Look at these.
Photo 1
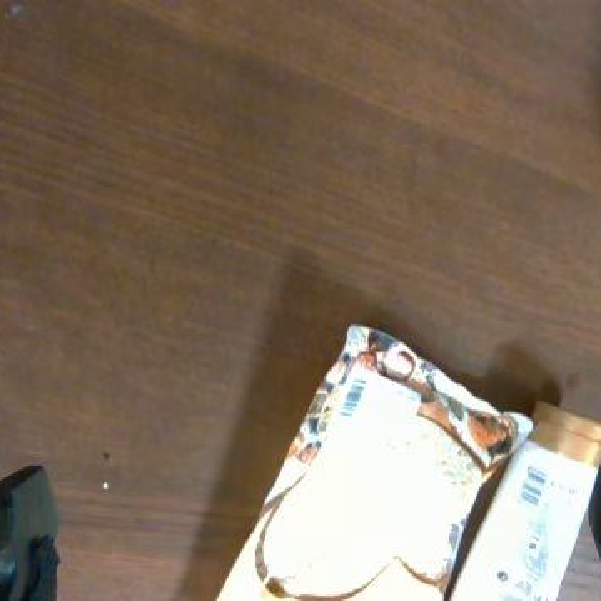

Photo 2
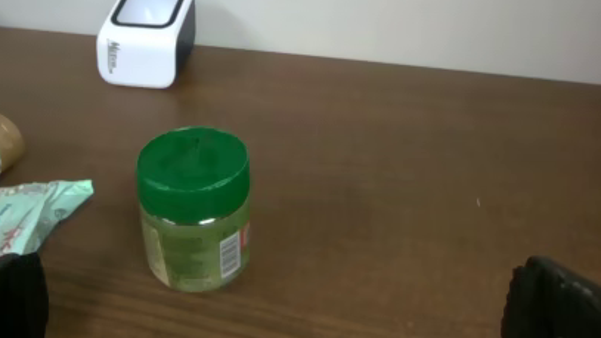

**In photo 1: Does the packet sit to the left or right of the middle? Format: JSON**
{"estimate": "right"}

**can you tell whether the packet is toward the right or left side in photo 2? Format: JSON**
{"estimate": "left"}

